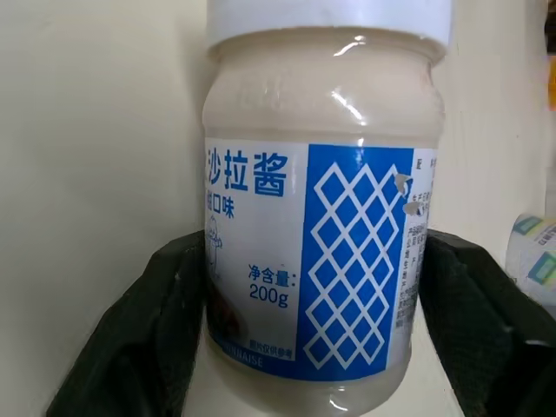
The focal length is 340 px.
- What's the 3D distance point (307, 360) to point (373, 188)? I need it in centimetres.
- 3.8 centimeters.
- What's the distance to point (307, 360) from the camera position? I need it in centimetres.
- 7.2 centimeters.
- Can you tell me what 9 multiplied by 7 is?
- 9 multiplied by 7 is 63.
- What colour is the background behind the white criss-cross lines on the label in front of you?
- Blue
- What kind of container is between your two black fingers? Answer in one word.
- Jar
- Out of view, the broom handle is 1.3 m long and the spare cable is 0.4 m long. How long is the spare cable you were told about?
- 0.4 m
- So how far is point (142, 72) from the jar at pixel (322, 217)? I need it in centimetres.
- 6.1 centimeters.
- Is the gap between the camera and point (331, 357) smaller than 10 centimeters?
- Yes.
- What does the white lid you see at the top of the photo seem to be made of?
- Plastic
